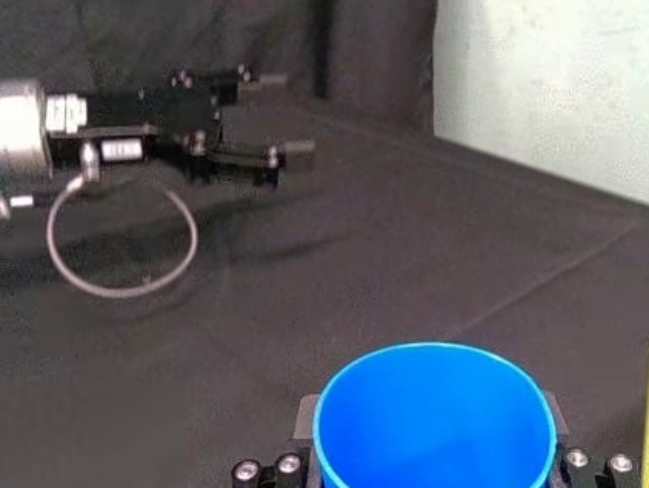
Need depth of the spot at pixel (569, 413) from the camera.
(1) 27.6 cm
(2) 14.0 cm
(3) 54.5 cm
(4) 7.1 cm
(1) 27.6 cm
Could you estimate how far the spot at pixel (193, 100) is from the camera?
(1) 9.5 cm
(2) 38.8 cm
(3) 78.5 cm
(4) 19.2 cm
(2) 38.8 cm
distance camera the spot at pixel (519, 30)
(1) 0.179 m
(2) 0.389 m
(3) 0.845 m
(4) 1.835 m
(3) 0.845 m
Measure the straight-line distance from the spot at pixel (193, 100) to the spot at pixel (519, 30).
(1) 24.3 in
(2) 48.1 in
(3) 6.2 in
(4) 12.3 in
(1) 24.3 in
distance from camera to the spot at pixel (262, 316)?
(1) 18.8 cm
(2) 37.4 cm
(2) 37.4 cm
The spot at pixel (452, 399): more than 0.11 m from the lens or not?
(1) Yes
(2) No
(1) Yes
